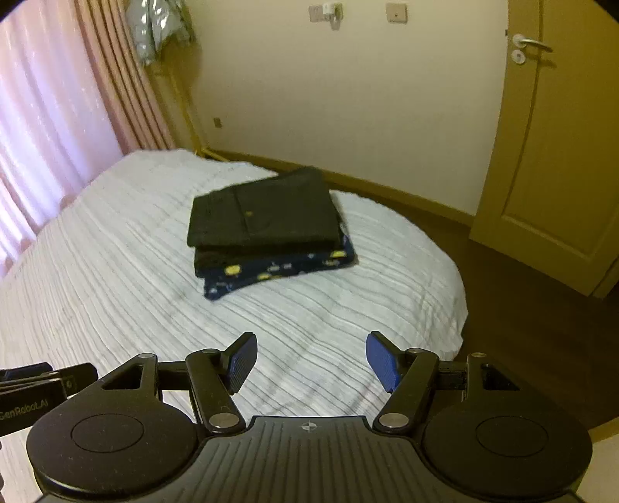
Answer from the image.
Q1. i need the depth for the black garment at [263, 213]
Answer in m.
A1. 0.56 m

